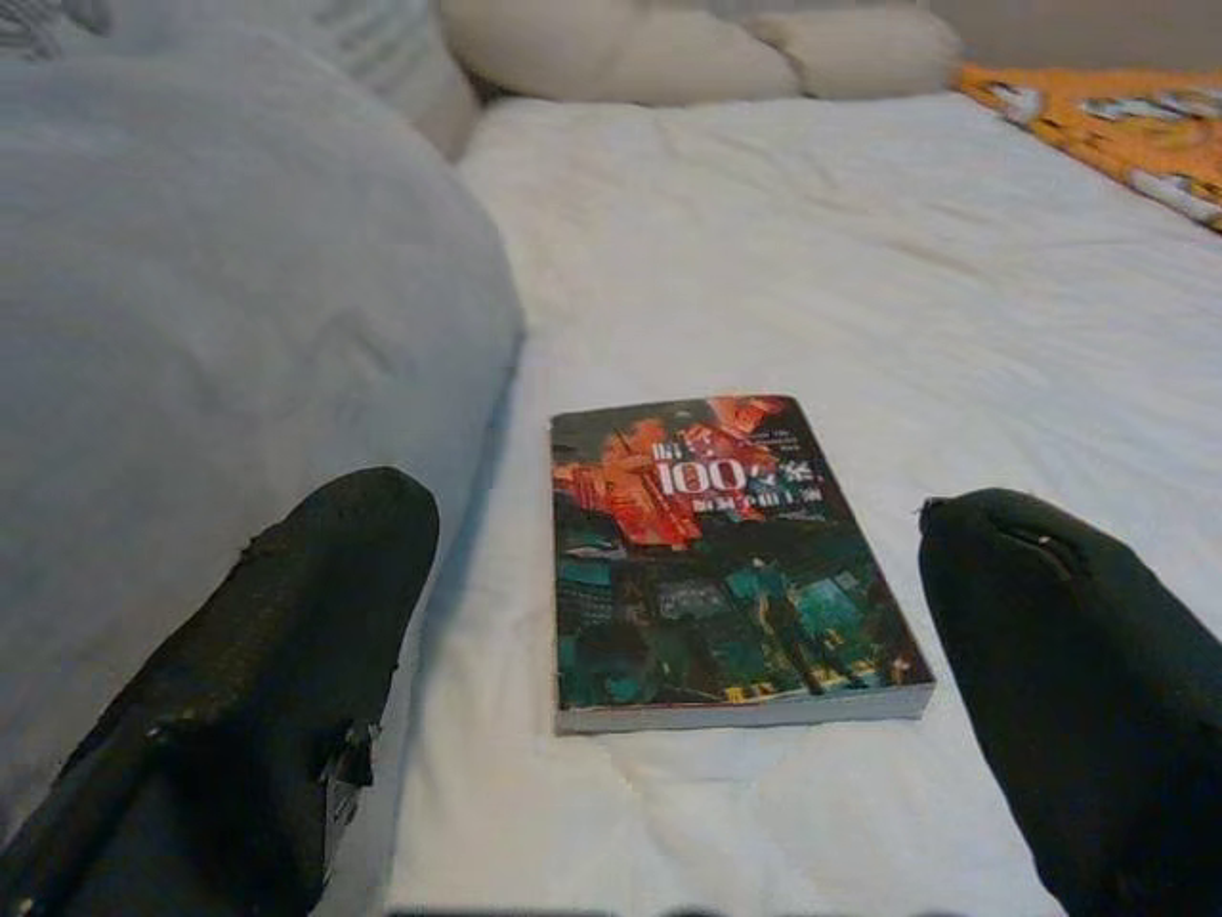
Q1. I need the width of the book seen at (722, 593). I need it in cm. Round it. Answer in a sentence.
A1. The breadth of the book seen at (722, 593) is about 14 centimetres.

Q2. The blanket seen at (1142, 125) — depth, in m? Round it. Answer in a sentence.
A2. The blanket seen at (1142, 125) lies at roughly 0.95 metres from the camera.

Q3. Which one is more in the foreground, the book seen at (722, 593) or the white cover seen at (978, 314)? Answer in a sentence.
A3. Comparing how far the book seen at (722, 593) and the white cover seen at (978, 314) are from the camera, the nearer is the book.

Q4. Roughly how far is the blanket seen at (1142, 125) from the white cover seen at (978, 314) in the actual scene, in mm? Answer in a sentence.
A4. In the real scene, the blanket seen at (1142, 125) and the white cover seen at (978, 314) are separated by 608 millimetres, point to point.

